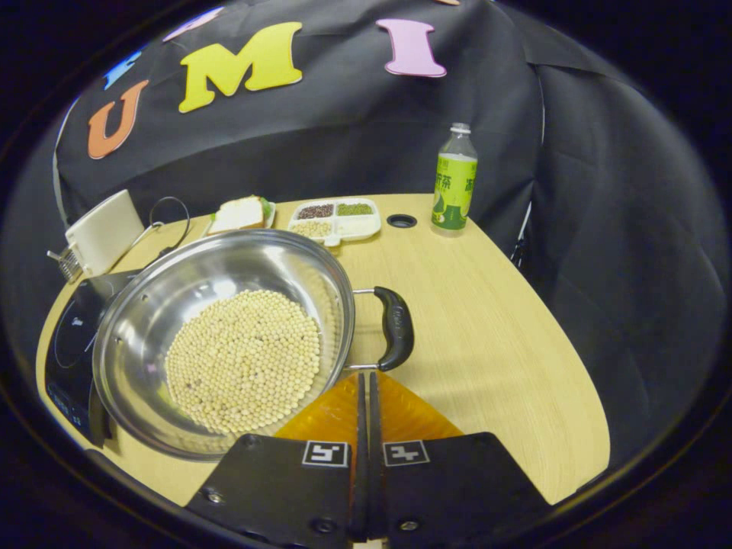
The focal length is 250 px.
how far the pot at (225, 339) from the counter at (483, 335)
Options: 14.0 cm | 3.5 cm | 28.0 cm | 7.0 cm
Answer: 28.0 cm
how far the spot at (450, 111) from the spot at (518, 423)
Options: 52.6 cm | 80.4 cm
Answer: 80.4 cm
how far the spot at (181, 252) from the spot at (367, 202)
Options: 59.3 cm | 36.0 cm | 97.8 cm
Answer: 36.0 cm
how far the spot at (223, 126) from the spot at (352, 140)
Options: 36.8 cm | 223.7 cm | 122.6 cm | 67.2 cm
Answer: 36.8 cm
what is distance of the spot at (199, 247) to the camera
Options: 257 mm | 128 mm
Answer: 257 mm
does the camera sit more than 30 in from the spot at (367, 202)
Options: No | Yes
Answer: No
